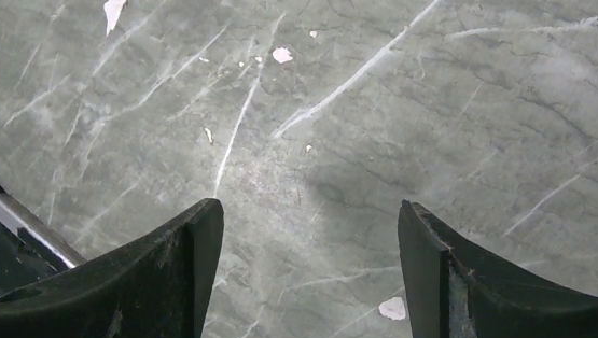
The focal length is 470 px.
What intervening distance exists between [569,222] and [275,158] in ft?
0.358

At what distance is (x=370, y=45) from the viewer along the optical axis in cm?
17.0

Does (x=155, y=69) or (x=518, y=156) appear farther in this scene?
(x=155, y=69)

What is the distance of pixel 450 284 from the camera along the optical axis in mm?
84

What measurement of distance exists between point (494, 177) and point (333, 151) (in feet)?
0.194

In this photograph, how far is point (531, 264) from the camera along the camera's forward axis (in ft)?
0.511

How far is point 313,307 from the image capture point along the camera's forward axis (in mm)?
190

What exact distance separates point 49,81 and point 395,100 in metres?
0.172

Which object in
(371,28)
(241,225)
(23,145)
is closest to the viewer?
(371,28)

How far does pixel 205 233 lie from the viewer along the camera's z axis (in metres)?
0.135

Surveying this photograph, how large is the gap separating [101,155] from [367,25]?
13.9 centimetres

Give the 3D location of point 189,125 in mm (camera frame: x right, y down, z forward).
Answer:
(-47, -19, 205)

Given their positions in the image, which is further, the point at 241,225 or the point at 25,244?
the point at 25,244

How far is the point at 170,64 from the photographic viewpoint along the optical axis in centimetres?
20.6

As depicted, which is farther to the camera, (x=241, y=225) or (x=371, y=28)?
(x=241, y=225)

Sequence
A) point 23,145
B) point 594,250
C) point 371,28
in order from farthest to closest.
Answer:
1. point 23,145
2. point 371,28
3. point 594,250

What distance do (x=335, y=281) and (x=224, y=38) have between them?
109mm

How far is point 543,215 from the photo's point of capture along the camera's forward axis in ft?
0.501

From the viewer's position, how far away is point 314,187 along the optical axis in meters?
0.185

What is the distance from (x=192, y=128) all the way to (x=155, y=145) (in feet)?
0.069

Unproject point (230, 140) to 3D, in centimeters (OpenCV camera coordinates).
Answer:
(-2.9, -1.2, 19.7)

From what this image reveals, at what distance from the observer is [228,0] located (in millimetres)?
192

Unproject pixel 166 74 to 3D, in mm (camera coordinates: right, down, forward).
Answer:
(-58, -41, 207)
